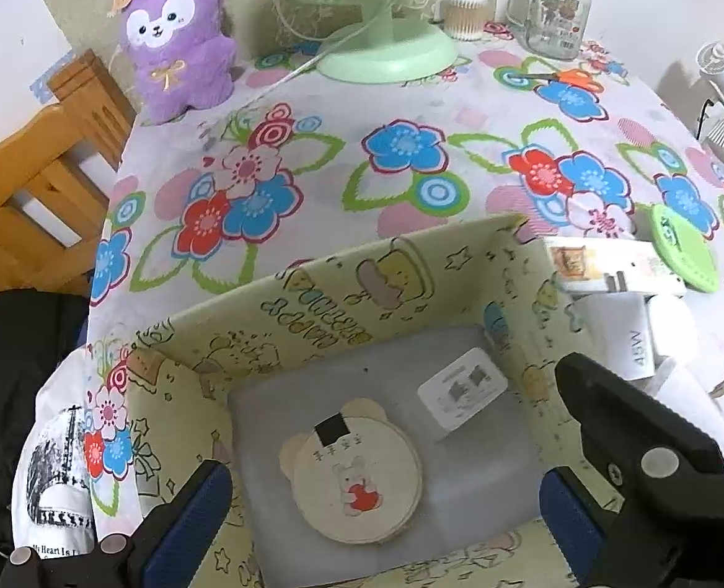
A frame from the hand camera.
is the camera less than 100 cm away from point <78, 375>
Yes or no? yes
Which is further off, point <111, 359> or point <563, 290>? Tell me briefly. Point <111, 359> is more distant.
Give me the depth of point <203, 550>. A rough figure will do. Tell me briefly. Roughly 8 cm.
Of the two, point <140, 311> and point <389, 473>, which is closest to the camera? Tell me briefly. Point <389, 473>, it seems.
Where along the depth axis is point <687, 271>, counting from the camera? A rough figure will do. Tell me briefly. Its depth is about 21 cm.
how far is point <389, 473> from point <111, 359> in real life
A rough figure will do. Tell me briefly. Roughly 25 cm in a straight line.
What is the distance between point <140, 311> and point <687, 271>, measured point to point? A rough figure will do. Tell me briefly. About 44 cm apart.
